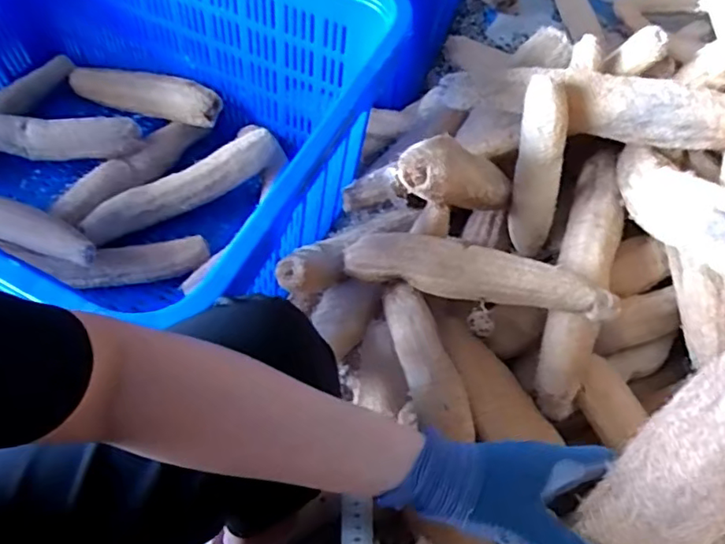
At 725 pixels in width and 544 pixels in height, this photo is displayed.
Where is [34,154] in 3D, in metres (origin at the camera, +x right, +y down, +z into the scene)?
(-0.573, -0.204, 1.010)

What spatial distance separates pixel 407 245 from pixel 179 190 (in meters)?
0.435

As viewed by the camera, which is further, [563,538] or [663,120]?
[663,120]

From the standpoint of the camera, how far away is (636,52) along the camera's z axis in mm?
844

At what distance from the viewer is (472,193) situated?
769mm

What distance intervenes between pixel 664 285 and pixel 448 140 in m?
0.413

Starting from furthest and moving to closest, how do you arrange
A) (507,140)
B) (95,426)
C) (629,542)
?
(507,140)
(95,426)
(629,542)

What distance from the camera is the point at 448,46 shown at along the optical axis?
1090 millimetres

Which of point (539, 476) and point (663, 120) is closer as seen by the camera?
point (539, 476)

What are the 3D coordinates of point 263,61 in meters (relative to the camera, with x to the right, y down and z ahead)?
(-0.163, -0.346, 0.951)

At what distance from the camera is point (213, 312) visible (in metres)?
0.470

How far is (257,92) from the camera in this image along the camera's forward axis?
101.5cm

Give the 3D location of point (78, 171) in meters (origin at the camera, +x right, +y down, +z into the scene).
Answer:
(-0.521, -0.184, 1.061)

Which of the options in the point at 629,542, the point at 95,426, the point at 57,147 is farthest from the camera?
the point at 57,147

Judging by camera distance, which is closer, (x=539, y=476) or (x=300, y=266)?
(x=539, y=476)

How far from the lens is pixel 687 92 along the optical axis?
0.799 meters

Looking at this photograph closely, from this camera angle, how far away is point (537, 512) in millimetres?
337

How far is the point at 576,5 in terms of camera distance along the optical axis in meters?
1.399

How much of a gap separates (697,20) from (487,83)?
73.9 centimetres

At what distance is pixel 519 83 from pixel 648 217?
0.267 m

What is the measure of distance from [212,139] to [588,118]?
0.659 m

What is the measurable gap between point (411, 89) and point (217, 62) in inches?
14.06

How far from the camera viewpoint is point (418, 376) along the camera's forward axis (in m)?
0.689
